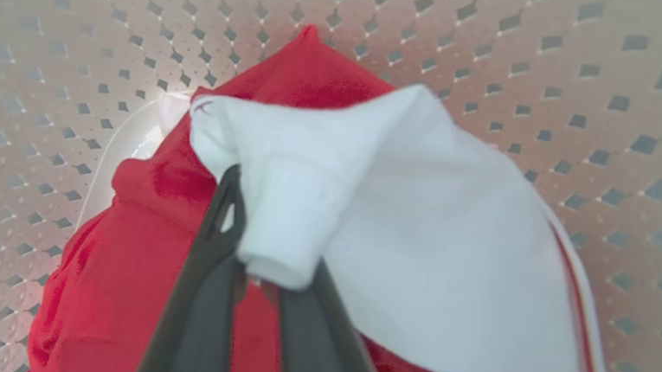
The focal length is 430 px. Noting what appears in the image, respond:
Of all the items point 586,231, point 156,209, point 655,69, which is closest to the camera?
point 655,69

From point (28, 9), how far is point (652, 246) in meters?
0.189

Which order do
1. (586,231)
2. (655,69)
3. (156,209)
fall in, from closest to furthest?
(655,69)
(156,209)
(586,231)

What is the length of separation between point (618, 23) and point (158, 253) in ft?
0.477

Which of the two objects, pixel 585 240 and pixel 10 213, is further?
pixel 585 240

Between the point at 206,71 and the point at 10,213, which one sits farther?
the point at 206,71

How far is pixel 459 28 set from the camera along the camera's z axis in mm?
133

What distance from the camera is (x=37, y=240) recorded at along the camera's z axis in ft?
0.475

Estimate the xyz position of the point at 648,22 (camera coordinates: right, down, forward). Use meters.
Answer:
(0.075, -0.039, 0.112)

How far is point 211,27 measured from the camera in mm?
138

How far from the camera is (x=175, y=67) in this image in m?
0.156

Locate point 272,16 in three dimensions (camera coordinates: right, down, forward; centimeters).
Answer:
(-1.9, -5.6, 13.6)

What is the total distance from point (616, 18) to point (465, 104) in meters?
0.056

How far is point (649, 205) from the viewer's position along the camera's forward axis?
0.139 meters

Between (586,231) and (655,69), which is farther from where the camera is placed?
(586,231)

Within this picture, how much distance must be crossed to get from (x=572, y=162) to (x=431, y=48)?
2.41 inches

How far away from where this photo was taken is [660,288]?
139 millimetres

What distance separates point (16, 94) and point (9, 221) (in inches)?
1.81

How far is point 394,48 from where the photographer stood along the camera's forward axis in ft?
0.482

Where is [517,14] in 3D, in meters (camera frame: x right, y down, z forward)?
(0.050, -0.047, 0.123)

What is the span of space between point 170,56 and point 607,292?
16.9 centimetres

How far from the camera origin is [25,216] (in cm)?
13.6

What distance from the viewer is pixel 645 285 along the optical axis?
143 mm
